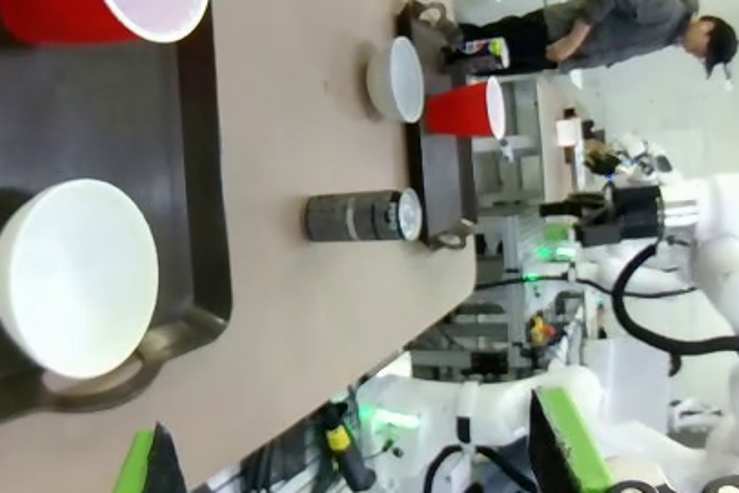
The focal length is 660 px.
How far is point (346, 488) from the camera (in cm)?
107.7
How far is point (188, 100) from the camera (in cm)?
53.5
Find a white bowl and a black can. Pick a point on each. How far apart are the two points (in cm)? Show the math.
White bowl: at (77, 275), depth ≈ 37.4 cm
Black can: at (363, 217), depth ≈ 66.1 cm
Gap in the image plane ≈ 19.1 cm
Depth gap = 66.1 − 37.4 = 28.7 cm
Straight-line distance = √(gap in the image plane² + depth gap²) = √(19.1² + 28.7²) = 34.5 cm
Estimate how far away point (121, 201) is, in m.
0.392
